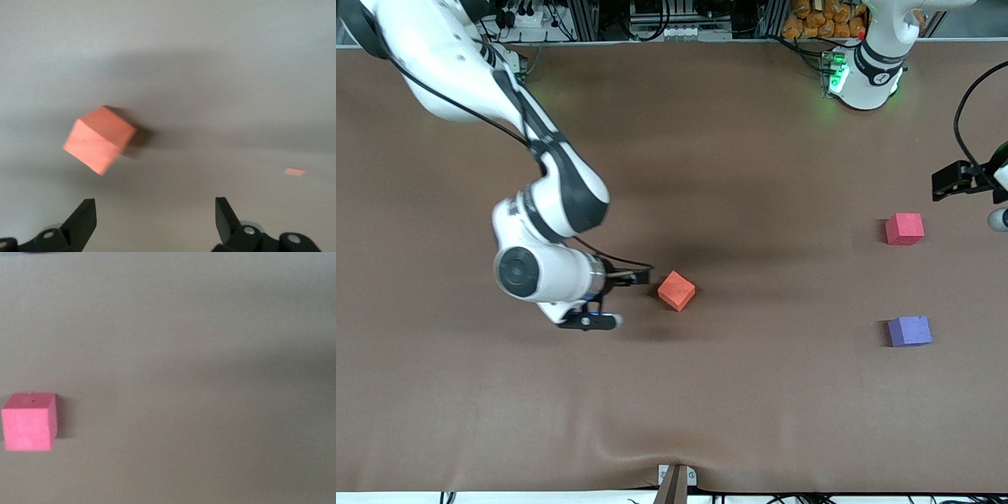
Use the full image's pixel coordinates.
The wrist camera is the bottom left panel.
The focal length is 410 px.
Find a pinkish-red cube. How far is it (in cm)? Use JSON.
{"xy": [28, 422], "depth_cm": 52.4}
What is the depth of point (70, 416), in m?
0.583
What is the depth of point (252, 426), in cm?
58.4
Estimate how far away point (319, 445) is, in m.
0.592
